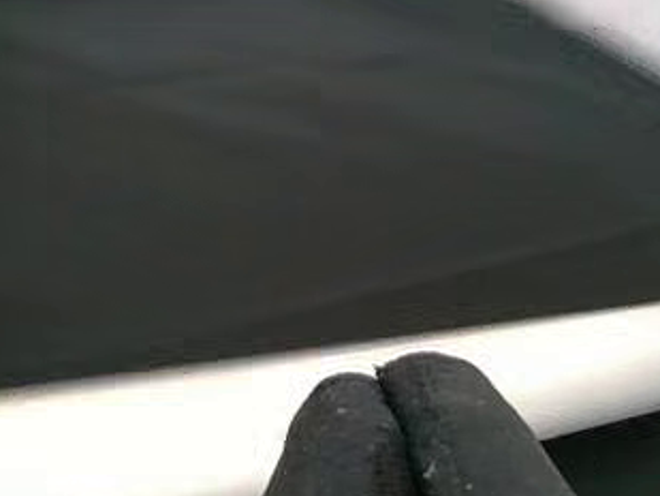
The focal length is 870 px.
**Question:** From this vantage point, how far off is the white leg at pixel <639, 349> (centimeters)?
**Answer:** About 28.6 cm

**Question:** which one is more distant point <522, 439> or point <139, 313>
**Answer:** Point <139, 313>

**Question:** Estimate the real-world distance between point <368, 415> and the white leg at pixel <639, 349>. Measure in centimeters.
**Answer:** About 22.9 cm

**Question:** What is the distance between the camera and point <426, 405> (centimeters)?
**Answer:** About 8.0 cm

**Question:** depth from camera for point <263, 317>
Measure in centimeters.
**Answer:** About 32.9 cm

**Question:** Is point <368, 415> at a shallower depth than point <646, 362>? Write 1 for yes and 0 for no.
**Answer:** 1

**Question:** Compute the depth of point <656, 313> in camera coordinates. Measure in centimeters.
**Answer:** About 29.8 cm

